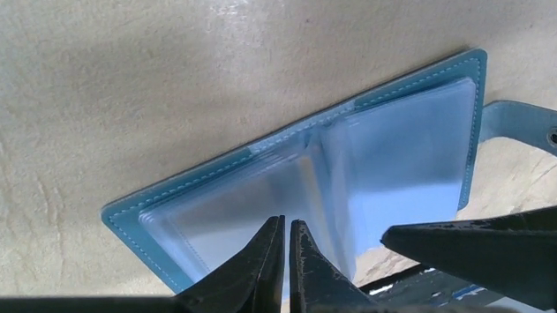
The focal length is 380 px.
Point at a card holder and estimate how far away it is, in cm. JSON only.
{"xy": [363, 169], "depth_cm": 16.9}
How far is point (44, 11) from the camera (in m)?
0.09
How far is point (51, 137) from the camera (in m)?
0.11
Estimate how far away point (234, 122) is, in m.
0.13
